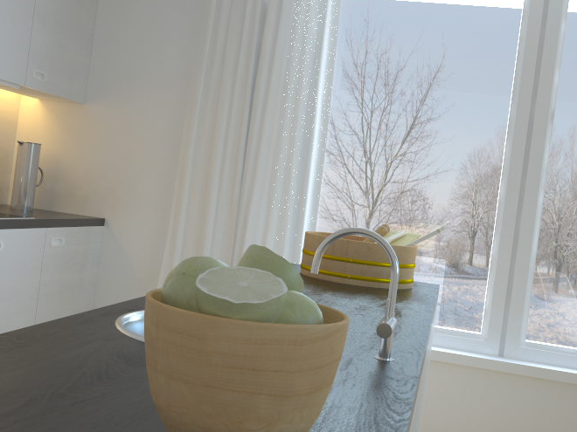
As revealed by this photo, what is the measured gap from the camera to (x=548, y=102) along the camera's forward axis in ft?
12.3

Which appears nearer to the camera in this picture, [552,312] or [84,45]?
[552,312]

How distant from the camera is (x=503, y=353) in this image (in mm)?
3835

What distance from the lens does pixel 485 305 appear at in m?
3.82

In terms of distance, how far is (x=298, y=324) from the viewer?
2.44 ft

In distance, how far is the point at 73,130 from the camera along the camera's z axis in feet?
13.8

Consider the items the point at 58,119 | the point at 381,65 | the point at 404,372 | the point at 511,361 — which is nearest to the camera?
the point at 404,372

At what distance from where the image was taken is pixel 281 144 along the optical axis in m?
3.85

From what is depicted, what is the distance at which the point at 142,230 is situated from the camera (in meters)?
4.11

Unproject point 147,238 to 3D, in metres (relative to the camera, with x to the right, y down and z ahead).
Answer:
(-0.75, 0.12, 4.11)

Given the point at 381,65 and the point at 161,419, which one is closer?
the point at 161,419

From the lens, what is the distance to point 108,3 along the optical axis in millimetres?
4153

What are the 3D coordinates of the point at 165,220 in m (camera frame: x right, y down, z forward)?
(-0.65, 0.02, 4.09)

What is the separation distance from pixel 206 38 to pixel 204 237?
1.02m

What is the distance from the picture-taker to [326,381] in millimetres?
738

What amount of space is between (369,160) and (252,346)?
332cm

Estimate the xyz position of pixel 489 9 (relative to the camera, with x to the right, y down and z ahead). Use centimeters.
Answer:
(100, -103, 382)

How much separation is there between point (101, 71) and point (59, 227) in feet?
3.16

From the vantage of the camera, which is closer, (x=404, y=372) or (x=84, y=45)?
(x=404, y=372)

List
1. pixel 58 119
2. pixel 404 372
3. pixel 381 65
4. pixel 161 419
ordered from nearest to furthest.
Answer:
pixel 161 419 → pixel 404 372 → pixel 381 65 → pixel 58 119

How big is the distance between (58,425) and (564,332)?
3385 mm

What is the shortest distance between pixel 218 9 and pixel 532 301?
7.08 ft

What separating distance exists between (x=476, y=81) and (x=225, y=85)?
1.26m
